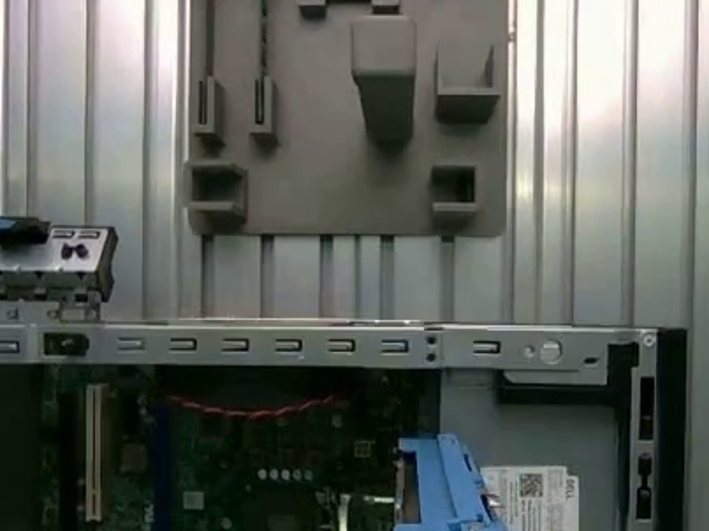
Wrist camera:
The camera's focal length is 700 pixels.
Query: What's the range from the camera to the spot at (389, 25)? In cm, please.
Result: Around 32.5 cm.
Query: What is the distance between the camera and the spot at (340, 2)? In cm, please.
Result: It's about 46.9 cm away.
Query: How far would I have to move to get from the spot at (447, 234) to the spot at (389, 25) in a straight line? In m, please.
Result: ~0.165 m
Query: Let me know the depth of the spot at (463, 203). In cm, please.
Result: That's 43.8 cm.
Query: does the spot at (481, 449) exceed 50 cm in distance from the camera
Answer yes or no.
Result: no
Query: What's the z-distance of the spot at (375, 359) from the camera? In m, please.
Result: Its depth is about 0.285 m.
